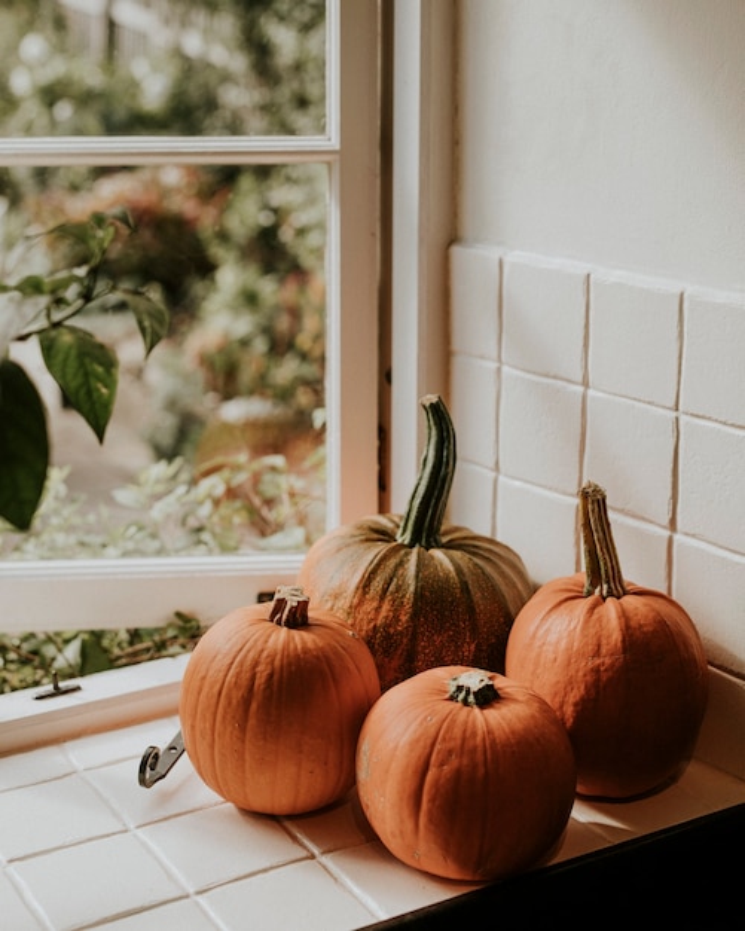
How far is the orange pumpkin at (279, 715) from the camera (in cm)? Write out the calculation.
Edge pixels: (281, 589), (281, 816)
True size ≈ 19.3 cm
Size in pixels = 816 − 589 = 227 px
Focal length ≈ 1230 px
Distance = focal length × true size / size in pixels = 1230 × 19.3 / 227 = 104.6 cm
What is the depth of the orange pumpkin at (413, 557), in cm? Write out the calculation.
Edge pixels: (437, 396), (384, 690)
True size ≈ 28.4 cm
Size in pixels = √((437 − 384)² + (690 − 396)²) = 299 px
Distance = focal length × true size / size in pixels = 1230 × 28.4 / 299 = 116.8 cm
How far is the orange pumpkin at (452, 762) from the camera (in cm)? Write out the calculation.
Edge pixels: (355, 774), (576, 774)
True size ≈ 17.3 cm
Size in pixels = 576 − 355 = 221 px
Distance = focal length × true size / size in pixels = 1230 × 17.3 / 221 = 96.3 cm
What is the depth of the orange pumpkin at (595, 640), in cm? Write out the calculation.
Edge pixels: (589, 482), (620, 801)
True size ≈ 27.6 cm
Size in pixels = √((620 − 589)² + (801 − 482)²) = 321 px
Distance = focal length × true size / size in pixels = 1230 × 27.6 / 321 = 105.8 cm
